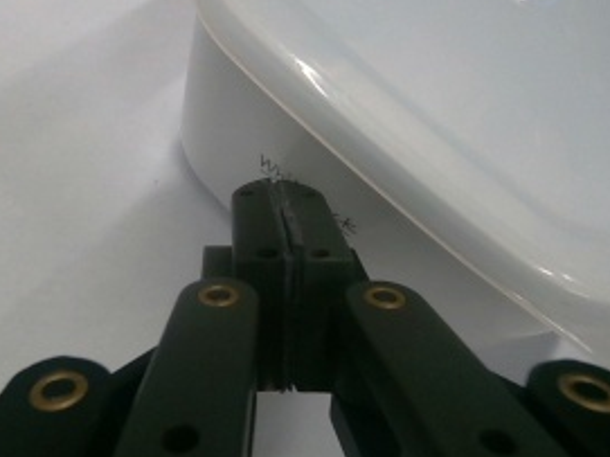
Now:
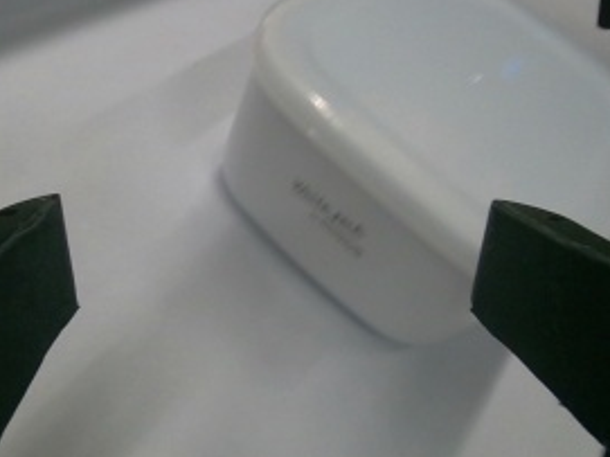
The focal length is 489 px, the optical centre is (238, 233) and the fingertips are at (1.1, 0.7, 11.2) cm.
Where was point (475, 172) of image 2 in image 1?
[519, 132]
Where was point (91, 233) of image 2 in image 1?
[25, 222]
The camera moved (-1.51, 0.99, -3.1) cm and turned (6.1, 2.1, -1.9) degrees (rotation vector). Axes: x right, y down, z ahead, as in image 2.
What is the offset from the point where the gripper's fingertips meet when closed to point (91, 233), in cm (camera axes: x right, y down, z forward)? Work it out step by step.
In image 1: (25, 222)
Lens distortion: small
Corrected for the turn = (25, 222) rotated by (-6.1, -2.1, 1.9) degrees = (2, 267)
Disparity in x = 2 - 91 = -89 px
Pixels from centre = 2 - 238 = -236 px
Depth = (focal length × move right - pixels from centre × move ahead) / disparity = (489 × (-1.51) - (-236) × (-3.1)) / (-89) = (-738.39 - 731.6) / (-89) = -1469.99 / (-89) = 16.5 cm
Right of the camera = (x - centre x) × depth / focal length = (91 - 238) × 16.5 / 489 = -5.0 cm
Down from the camera = (y - centre y) × depth / focal length = (233 - 233) × 16.5 / 489 = 0.0 cm
From the fingertips = (right, down, depth) - fingertips = (-5.0, 0.0, 16.5) - (1.1, 0.7, 11.2) = (-6.1, -0.7, 5.3) cm
Between the fingers? no
